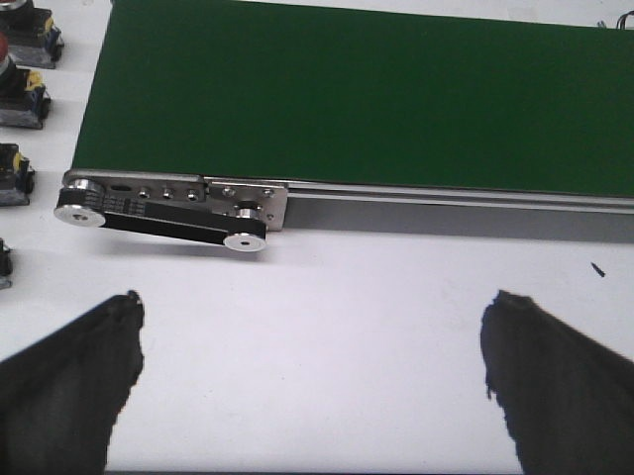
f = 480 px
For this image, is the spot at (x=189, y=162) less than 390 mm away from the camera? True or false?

True.

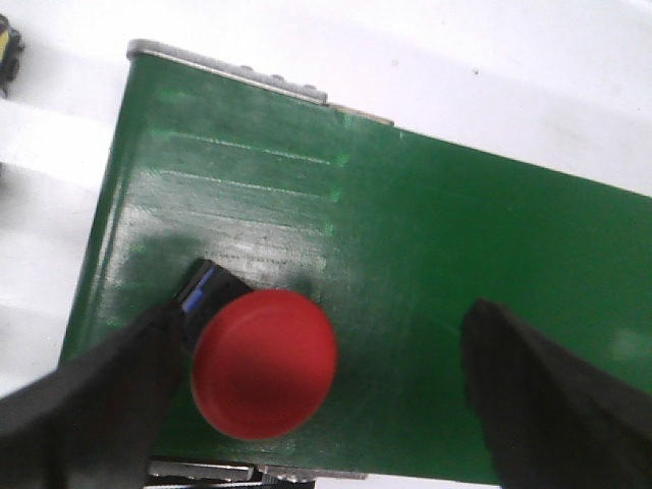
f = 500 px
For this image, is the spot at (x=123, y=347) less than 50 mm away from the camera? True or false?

False.

